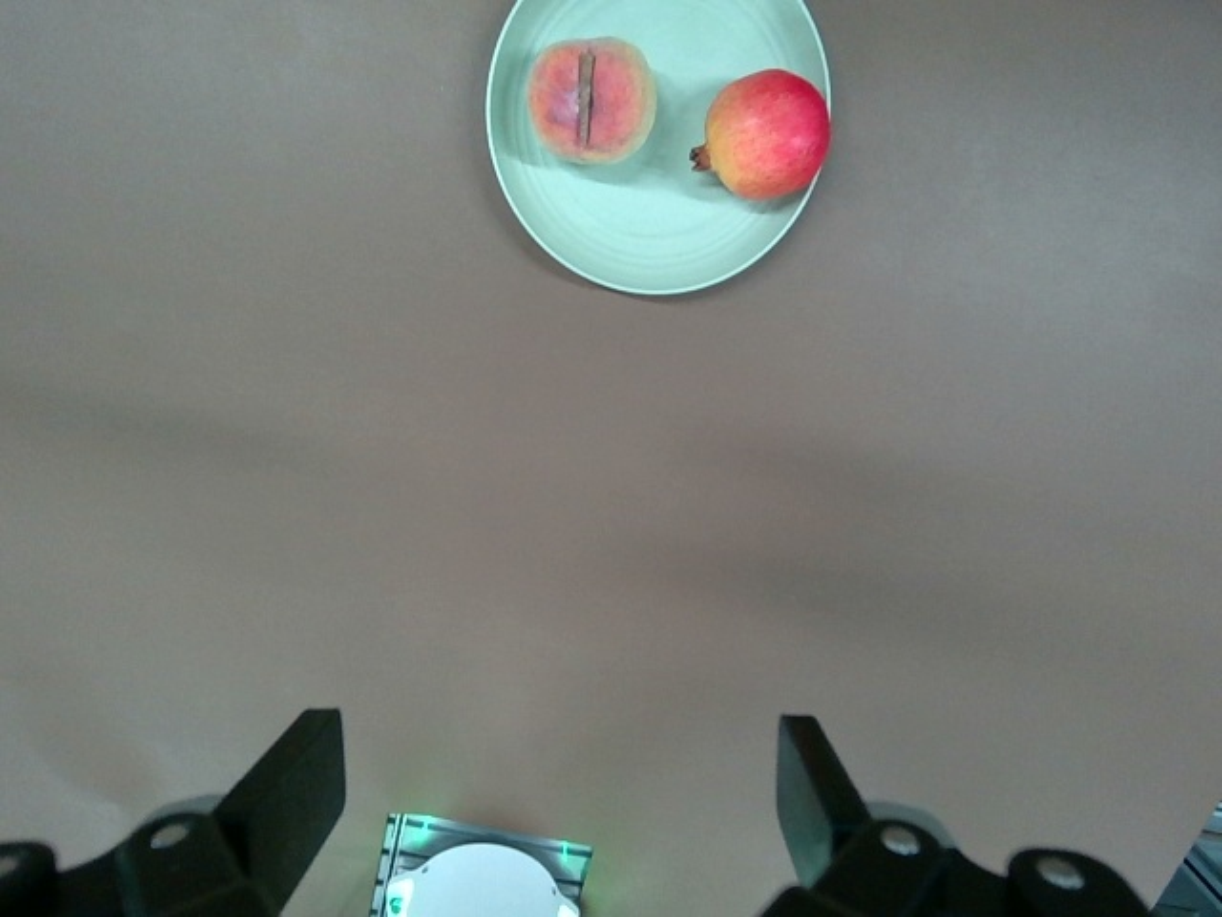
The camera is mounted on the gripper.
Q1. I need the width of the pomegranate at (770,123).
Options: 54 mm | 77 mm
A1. 77 mm

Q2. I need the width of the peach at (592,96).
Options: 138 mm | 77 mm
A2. 77 mm

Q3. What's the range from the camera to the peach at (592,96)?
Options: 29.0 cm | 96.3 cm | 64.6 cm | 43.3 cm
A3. 43.3 cm

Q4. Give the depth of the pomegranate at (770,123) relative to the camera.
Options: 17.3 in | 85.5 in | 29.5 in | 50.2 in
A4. 17.3 in

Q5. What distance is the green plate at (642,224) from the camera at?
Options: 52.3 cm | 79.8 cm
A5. 52.3 cm

